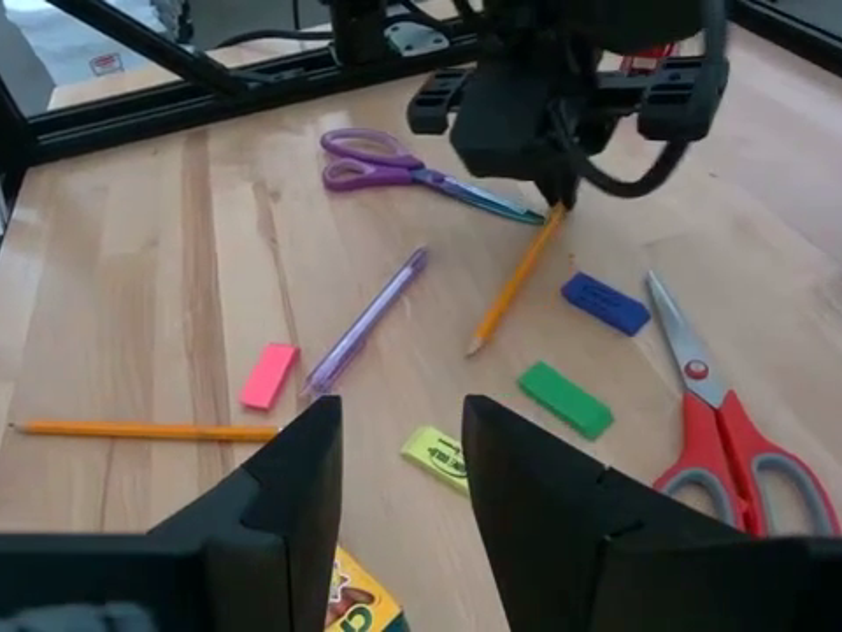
Would you need to add to the blue eraser's x-coordinate to reach the centre's x? -> no
Which half of the frame is the worse place to drop a tool that must not touch the blue eraser, left or right? -> right
